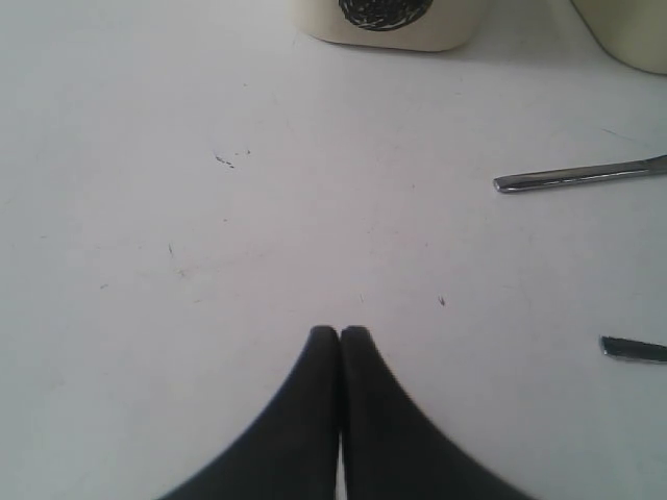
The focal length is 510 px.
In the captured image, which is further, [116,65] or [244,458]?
[116,65]

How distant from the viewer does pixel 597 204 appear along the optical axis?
0.31 meters

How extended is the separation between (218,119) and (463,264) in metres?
0.18

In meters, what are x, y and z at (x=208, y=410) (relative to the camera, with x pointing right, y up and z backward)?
(-0.049, -0.074, -0.206)

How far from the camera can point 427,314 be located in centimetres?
24.8

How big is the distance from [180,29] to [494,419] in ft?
1.15

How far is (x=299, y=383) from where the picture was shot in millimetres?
89

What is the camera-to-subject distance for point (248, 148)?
0.32 meters

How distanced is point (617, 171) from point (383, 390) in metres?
0.31

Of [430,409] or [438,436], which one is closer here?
[438,436]

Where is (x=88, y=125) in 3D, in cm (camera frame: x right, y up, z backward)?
(-14.8, 6.2, -31.4)

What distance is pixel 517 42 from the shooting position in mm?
444

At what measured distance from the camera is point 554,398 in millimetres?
225

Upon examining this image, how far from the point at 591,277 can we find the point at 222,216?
0.20m

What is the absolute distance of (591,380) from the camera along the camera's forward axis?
233mm

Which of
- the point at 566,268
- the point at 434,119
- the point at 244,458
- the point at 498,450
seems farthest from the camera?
the point at 434,119

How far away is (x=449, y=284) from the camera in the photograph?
10.25 inches

